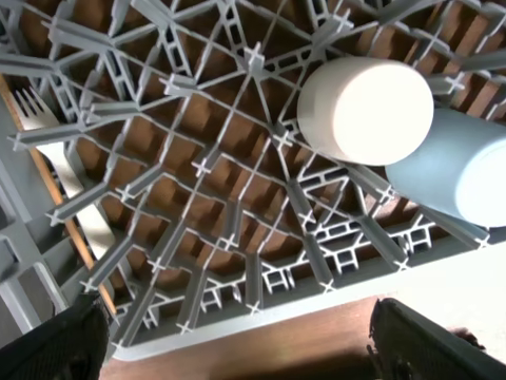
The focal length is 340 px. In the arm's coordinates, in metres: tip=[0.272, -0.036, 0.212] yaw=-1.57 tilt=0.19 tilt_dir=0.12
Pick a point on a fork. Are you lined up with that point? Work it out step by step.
Fork: at (64, 181)
Going straight down, the gripper lands at: (247, 173)
Error right in the image: about -0.158 m
Error up in the image: about -0.008 m
Image right, in the arm's axes = (cos(yaw), sin(yaw)) = (cos(-1.57), sin(-1.57)) = (0.001, -1.000)
Image up, in the arm's axes = (-sin(yaw), cos(yaw)) = (1.000, 0.001)
Move = error right * image right + error up * image up = -0.158 * (0.001, -1.000) + (-0.008) * (1.000, 0.001) = (-0.008, 0.158) m
Target = tip + move = (0.272, -0.036) + (-0.008, 0.158) = (0.264, 0.122) m
Distance to move = sqrt((-0.008)^2 + 0.158^2) = 0.158 m
Lined up (within 0.02 m)? 0.158 >= 0.02, so no
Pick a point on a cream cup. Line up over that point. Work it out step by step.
Cream cup: at (364, 109)
Going straight down, the gripper lands at: (247, 173)
Error right in the image: about 0.065 m
Error up in the image: about 0.054 m
Image right, in the arm's axes = (cos(yaw), sin(yaw)) = (cos(-1.57), sin(-1.57)) = (0.001, -1.000)
Image up, in the arm's axes = (-sin(yaw), cos(yaw)) = (1.000, 0.001)
Move = error right * image right + error up * image up = 0.065 * (0.001, -1.000) + 0.054 * (1.000, 0.001) = (0.054, -0.065) m
Target = tip + move = (0.272, -0.036) + (0.054, -0.065) = (0.326, -0.101) m
Distance to move = sqrt(0.054^2 + (-0.065)^2) = 0.085 m
Lined up before moving (within 0.02 m)? 0.085 >= 0.02, so no
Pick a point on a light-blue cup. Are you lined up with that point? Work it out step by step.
Light-blue cup: at (477, 168)
Going straight down, the gripper lands at: (247, 173)
Error right in the image: about 0.133 m
Error up in the image: about 0.022 m
Image right, in the arm's axes = (cos(yaw), sin(yaw)) = (cos(-1.57), sin(-1.57)) = (0.001, -1.000)
Image up, in the arm's axes = (-sin(yaw), cos(yaw)) = (1.000, 0.001)
Move = error right * image right + error up * image up = 0.133 * (0.001, -1.000) + 0.022 * (1.000, 0.001) = (0.022, -0.133) m
Target = tip + move = (0.272, -0.036) + (0.022, -0.133) = (0.294, -0.169) m
Distance to move = sqrt(0.022^2 + (-0.133)^2) = 0.135 m
Lined up (within 0.02 m)? 0.135 >= 0.02, so no
